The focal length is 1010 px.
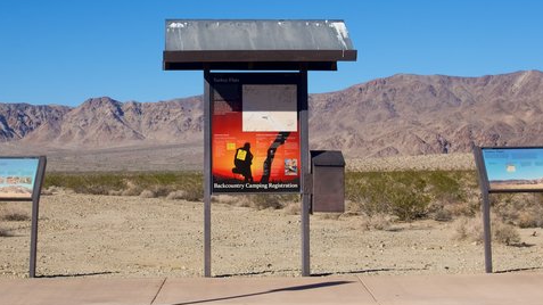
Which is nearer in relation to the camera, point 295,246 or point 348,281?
point 348,281

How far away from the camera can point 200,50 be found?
12.6m

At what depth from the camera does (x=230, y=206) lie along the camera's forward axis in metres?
36.3

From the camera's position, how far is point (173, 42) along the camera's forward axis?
12766 millimetres

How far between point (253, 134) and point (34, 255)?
3.31 metres

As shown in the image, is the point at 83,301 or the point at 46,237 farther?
the point at 46,237

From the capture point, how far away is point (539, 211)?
27289 millimetres

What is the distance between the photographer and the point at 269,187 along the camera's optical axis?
13140 millimetres

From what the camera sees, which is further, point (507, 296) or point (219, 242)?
point (219, 242)

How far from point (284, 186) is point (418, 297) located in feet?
8.61

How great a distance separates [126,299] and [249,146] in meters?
2.90

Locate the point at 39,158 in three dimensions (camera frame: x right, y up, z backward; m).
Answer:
(-3.13, -0.09, -13.57)

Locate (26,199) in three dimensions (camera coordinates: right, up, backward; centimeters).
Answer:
(-325, -63, -1338)

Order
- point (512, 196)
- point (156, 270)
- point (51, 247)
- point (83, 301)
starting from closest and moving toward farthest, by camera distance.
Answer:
1. point (83, 301)
2. point (156, 270)
3. point (51, 247)
4. point (512, 196)

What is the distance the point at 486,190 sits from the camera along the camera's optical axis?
13.4 metres

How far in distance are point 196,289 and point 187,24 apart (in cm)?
351

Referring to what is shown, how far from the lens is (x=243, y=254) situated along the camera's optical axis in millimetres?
18898

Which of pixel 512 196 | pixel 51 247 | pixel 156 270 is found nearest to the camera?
pixel 156 270

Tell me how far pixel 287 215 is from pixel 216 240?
31.2 feet

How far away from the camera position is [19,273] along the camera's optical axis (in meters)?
15.3

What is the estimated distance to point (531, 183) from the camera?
45.0ft

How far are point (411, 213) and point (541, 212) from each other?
360 centimetres

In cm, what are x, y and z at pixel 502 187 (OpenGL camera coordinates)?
(305, -46, -1358)
